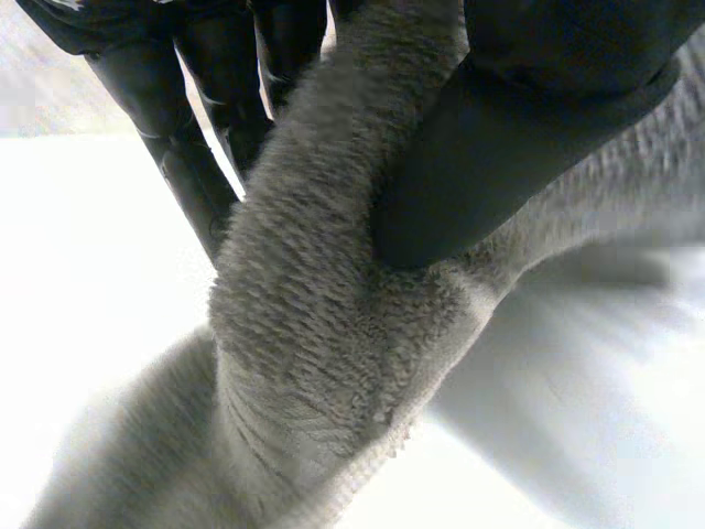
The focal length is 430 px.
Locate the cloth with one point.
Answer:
[320,330]

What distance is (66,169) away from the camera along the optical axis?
45.0 centimetres

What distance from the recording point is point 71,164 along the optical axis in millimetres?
465

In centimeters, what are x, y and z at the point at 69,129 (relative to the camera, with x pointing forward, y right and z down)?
(53.4, -35.4, -17.3)

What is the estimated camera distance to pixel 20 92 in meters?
0.500

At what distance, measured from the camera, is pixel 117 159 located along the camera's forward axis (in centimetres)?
48.1

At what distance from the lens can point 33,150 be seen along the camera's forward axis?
504 mm

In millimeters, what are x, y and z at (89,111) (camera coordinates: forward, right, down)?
(536, -330, -196)

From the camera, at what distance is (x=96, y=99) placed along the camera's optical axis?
534mm

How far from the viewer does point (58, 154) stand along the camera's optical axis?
0.490 metres

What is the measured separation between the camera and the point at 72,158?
1.583 feet
